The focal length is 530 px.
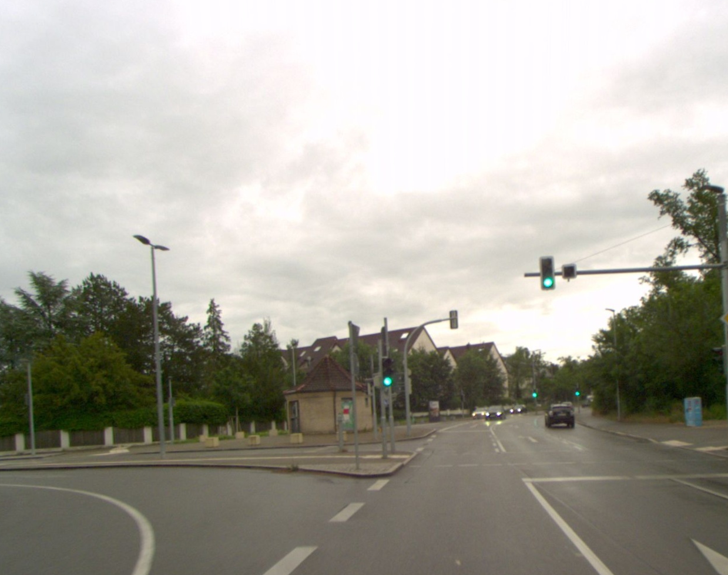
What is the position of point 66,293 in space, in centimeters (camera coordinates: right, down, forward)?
(-2689, 130, 5597)

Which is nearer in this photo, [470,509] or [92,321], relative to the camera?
[470,509]

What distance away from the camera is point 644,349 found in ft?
107

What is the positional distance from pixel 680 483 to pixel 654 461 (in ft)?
13.8

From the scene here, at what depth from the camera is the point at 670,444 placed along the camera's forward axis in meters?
17.6

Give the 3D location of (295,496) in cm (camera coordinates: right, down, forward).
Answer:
(-139, 419, 1057)

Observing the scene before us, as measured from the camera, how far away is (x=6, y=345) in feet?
211

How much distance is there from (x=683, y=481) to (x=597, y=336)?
30854 millimetres

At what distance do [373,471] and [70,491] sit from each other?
7.03 metres

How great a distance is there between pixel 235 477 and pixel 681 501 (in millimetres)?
11033

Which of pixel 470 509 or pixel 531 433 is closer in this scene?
pixel 470 509

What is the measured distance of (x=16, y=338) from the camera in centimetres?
6239

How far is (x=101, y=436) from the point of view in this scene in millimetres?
43255

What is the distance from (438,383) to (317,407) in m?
40.0

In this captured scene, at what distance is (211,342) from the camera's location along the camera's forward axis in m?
54.3

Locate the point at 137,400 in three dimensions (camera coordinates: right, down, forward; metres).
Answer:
(-17.38, 9.10, 44.52)

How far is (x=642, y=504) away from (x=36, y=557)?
8570 millimetres

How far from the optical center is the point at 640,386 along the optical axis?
3237 cm

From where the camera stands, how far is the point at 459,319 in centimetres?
3065

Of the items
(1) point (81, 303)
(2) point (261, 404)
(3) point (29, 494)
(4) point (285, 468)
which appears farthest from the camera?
(1) point (81, 303)

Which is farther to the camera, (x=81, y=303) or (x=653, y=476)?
(x=81, y=303)

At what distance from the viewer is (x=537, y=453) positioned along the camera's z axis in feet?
56.0

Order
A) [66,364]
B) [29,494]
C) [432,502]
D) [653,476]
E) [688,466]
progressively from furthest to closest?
[66,364] > [29,494] > [688,466] > [653,476] > [432,502]
